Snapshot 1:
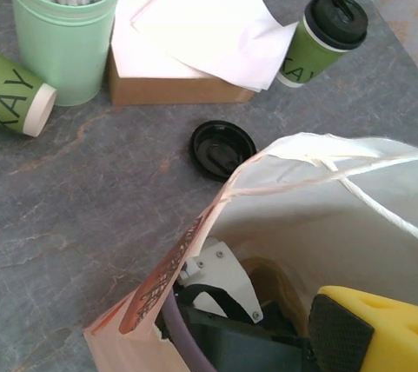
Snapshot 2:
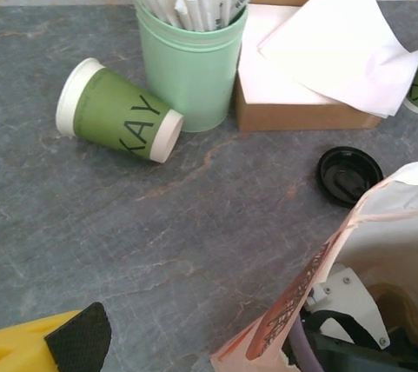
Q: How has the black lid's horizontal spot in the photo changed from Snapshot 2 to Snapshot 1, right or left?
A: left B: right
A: A: left
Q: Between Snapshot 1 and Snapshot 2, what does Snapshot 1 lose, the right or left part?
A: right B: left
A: B: left
